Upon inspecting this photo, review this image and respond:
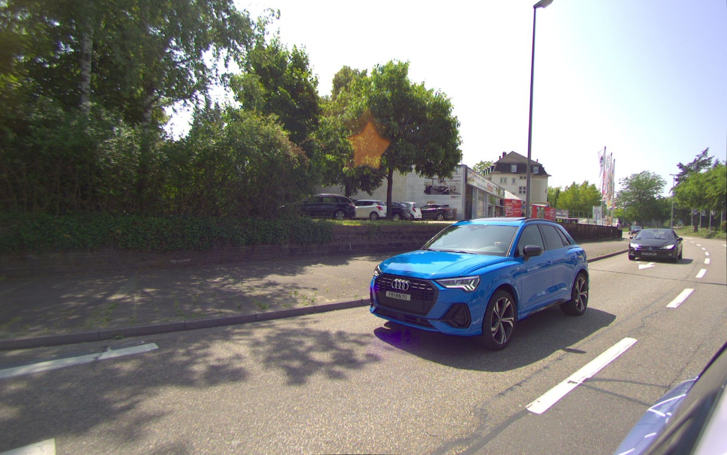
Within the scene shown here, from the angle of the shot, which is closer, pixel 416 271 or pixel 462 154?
pixel 416 271

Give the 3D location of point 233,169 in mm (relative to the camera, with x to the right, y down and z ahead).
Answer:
(-3682, -1523, 11067)

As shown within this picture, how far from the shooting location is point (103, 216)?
9.30 meters

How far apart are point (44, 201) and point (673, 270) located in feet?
59.3

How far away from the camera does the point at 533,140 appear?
1541cm

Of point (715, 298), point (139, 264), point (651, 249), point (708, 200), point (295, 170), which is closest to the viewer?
point (715, 298)

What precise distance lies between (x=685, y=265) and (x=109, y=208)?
1911 cm

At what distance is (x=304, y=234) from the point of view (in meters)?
12.8

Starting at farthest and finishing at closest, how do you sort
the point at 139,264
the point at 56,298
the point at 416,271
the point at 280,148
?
the point at 280,148, the point at 139,264, the point at 56,298, the point at 416,271

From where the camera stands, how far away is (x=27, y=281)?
7.94 metres

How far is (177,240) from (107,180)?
2.17 m

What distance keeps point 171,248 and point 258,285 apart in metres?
3.76

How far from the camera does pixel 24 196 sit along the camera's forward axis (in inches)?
403

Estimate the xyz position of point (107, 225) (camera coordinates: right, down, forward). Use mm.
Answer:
(-6197, 58, 9276)

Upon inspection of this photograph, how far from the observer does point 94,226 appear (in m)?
9.09

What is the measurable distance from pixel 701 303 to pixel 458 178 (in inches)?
1259

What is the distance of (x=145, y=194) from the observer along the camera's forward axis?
32.5 ft

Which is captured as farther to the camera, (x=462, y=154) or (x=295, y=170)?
(x=462, y=154)

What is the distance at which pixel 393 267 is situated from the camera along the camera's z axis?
502 cm

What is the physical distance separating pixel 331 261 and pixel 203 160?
4.79 meters

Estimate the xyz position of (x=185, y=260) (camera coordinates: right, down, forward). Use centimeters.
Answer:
(-482, 99, 1045)

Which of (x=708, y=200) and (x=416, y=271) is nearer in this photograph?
(x=416, y=271)

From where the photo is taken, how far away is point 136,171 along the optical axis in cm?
988
